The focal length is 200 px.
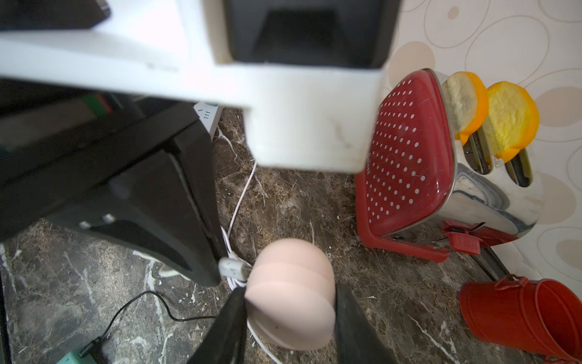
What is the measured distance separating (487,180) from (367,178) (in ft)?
0.55

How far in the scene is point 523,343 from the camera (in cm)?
29.8

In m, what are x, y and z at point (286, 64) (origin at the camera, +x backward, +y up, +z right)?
(-0.037, 0.020, -0.001)

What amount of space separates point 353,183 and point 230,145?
0.27 m

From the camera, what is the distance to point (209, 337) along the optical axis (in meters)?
0.07

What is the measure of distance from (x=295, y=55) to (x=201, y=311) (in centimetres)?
34.8

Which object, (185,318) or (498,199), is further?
(185,318)

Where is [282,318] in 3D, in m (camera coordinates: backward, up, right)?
(-0.084, -0.053, -0.003)

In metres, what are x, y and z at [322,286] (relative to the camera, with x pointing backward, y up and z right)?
(-0.083, -0.040, 0.014)

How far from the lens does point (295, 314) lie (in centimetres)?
8.2

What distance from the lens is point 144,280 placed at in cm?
29.3

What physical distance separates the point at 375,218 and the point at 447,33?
36.7 centimetres

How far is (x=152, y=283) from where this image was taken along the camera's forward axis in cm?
29.4

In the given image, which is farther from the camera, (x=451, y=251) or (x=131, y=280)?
(x=451, y=251)

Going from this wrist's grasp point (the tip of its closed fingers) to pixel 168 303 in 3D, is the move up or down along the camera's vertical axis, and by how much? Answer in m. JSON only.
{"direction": "down", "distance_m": 0.111}

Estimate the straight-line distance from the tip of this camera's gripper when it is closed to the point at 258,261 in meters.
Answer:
0.02

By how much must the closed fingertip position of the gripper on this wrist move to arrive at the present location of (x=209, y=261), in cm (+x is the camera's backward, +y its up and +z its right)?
(-0.9, 1.2, -4.2)

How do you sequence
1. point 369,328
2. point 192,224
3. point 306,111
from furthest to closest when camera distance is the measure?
point 192,224, point 369,328, point 306,111

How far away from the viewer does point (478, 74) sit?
0.38 metres

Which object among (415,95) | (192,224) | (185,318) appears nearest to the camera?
(192,224)

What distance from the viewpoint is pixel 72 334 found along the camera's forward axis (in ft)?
0.84

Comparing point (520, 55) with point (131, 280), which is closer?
point (131, 280)

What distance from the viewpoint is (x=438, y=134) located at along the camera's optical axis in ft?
0.85

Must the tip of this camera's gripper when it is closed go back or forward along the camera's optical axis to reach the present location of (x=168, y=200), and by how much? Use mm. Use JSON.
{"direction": "back", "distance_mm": 19}

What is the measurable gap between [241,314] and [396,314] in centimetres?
36.9

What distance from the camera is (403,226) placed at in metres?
0.30

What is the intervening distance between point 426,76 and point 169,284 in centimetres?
48.2
